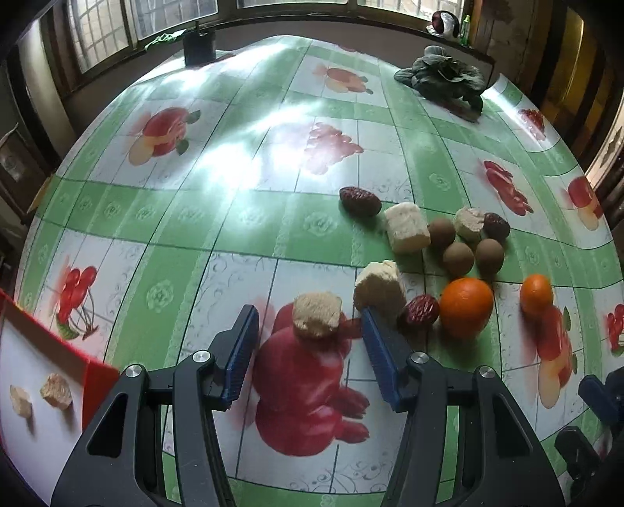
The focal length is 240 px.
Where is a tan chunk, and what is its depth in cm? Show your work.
Pixel: (317, 320)
Opposite edges: (292, 315), (341, 315)
Size in pixels = 341 - 292 = 49 px
Real size: about 2.5 cm
Depth = focal length * real size / size in pixels = 240 * 2.5 / 49 = 12.2 cm
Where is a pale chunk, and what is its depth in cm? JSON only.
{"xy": [380, 291], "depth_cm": 11.9}
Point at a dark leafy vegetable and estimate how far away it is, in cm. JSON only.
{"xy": [445, 78], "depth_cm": 27.6}
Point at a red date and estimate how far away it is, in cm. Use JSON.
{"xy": [419, 314], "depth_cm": 11.7}
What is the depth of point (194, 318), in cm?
13.0
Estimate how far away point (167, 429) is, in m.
0.092
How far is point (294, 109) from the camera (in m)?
0.253
